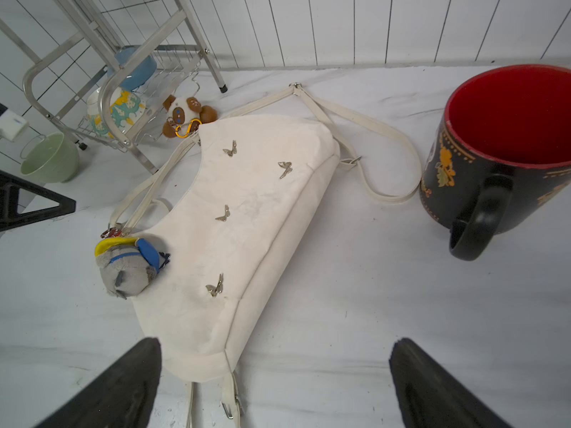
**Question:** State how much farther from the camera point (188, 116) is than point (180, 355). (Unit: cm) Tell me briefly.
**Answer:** Around 23.0 centimeters deeper.

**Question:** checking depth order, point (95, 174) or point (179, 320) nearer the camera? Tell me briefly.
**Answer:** Point (179, 320), by the look of it.

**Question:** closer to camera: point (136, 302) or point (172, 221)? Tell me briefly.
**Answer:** Point (136, 302) is in front.

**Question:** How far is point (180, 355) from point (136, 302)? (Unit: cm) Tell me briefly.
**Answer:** My estimate is 12.0 centimeters.

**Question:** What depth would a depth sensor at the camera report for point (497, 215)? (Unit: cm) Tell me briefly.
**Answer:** The depth is 18.3 centimeters.

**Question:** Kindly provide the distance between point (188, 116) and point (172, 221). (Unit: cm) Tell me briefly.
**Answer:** I get 21.9 centimeters.

